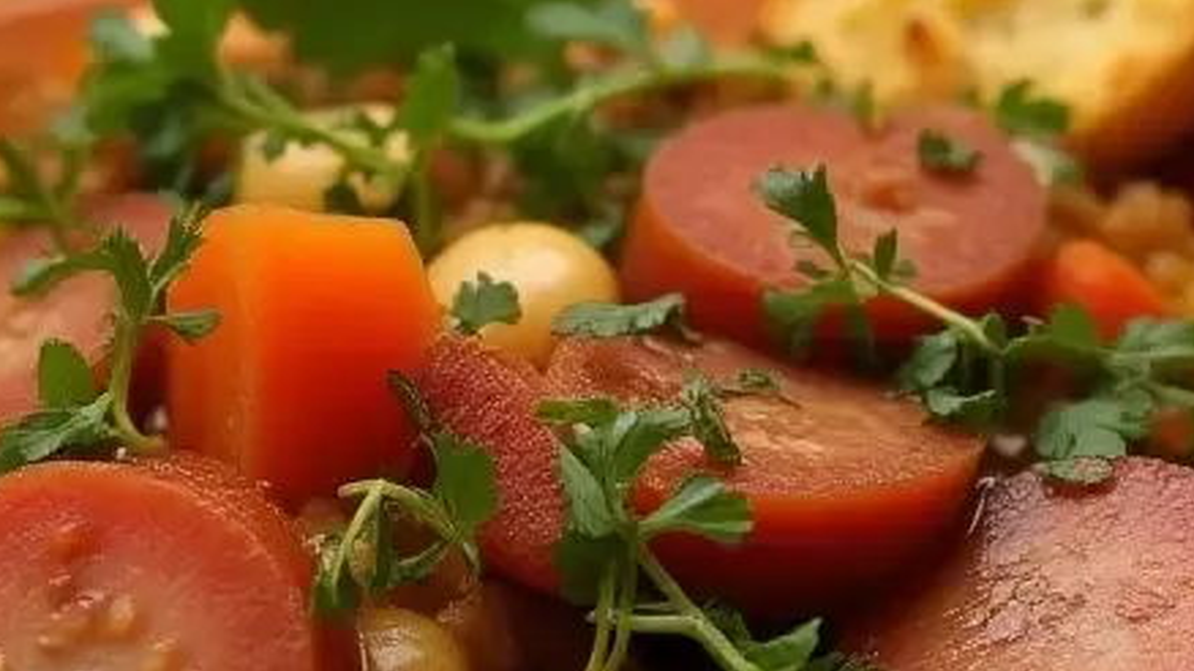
- the sausage slice with browned edge at 791,467 z-depth: 285 mm
- range to the diced carrot at 298,347: 283 mm
- depth of the spot at pixel 475,486: 275 mm
- the spot at pixel 846,336 distance from lens: 301 mm
- lens-to-spot at pixel 1029,355 distance: 300 mm
